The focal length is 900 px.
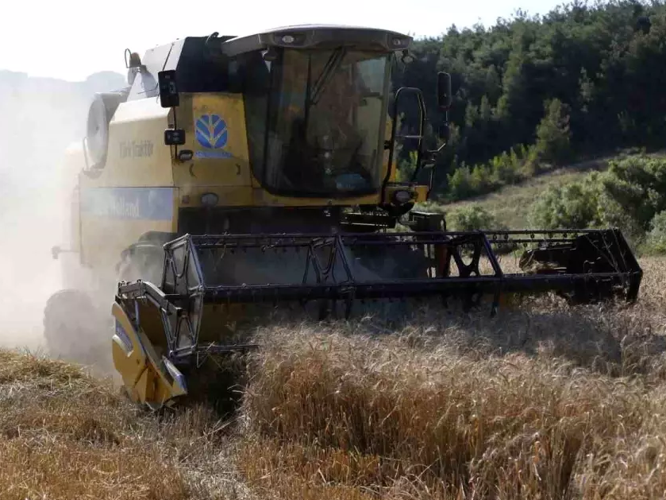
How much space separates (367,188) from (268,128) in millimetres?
1027

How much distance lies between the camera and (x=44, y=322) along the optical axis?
8570 mm

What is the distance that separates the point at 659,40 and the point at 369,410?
126ft

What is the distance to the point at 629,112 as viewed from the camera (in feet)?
129

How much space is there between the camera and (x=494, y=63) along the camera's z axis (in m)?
46.2

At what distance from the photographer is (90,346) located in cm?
825

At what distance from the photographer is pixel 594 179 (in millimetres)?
21570

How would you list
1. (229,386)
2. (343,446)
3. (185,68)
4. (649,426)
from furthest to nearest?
(185,68) > (229,386) > (343,446) > (649,426)

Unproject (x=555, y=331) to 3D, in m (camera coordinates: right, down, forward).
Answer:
(1.35, 0.49, 5.57)

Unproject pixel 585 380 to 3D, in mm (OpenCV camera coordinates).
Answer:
(1175, 606, 4278)

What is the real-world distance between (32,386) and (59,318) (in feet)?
7.64

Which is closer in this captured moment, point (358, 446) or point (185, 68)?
point (358, 446)

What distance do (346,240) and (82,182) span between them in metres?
4.42

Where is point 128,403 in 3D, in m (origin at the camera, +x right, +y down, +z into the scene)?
(-1.38, 1.04, 6.08)

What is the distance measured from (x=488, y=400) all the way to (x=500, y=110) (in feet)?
129

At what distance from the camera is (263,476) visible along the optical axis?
4301 mm

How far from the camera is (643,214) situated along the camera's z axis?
1988 cm

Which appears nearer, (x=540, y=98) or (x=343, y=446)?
(x=343, y=446)

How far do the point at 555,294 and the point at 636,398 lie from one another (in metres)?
3.03

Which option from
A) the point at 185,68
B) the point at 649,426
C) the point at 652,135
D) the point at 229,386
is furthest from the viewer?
the point at 652,135

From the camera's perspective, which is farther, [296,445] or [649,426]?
[296,445]

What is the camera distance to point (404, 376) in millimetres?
4528

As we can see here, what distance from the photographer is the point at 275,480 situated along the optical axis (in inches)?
168
